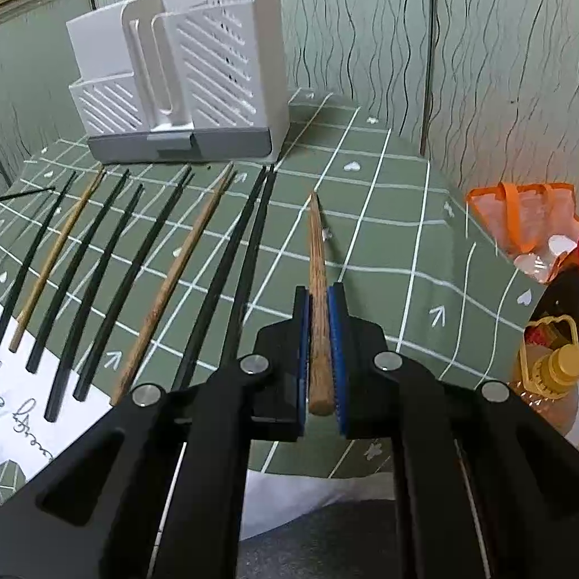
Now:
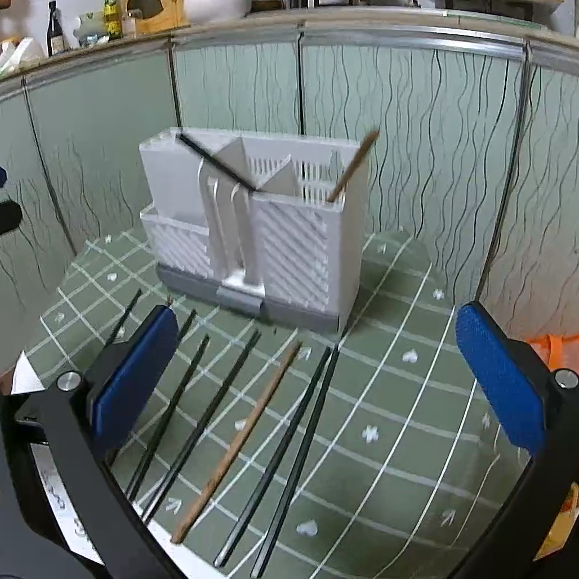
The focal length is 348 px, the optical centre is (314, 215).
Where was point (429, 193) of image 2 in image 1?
[354, 61]
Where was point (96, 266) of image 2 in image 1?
[33, 172]
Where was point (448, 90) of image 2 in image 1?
out of view
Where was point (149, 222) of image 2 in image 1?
[77, 90]
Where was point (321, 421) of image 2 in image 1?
[266, 231]
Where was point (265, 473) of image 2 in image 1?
[209, 293]
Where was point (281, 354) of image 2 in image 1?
[216, 183]
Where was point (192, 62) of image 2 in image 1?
out of view
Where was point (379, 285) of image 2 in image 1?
[311, 119]
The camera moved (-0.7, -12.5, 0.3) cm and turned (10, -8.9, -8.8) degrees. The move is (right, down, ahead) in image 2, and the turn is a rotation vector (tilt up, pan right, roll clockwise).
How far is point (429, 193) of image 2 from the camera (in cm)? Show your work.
Match in image 1: (354, 61)
Lens distortion: too large to triangulate
Depth by eye ~ 66.6 cm
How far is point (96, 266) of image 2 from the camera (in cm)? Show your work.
Match in image 1: (33, 172)
Lens distortion: too large to triangulate
Depth by eye ~ 44.8 cm
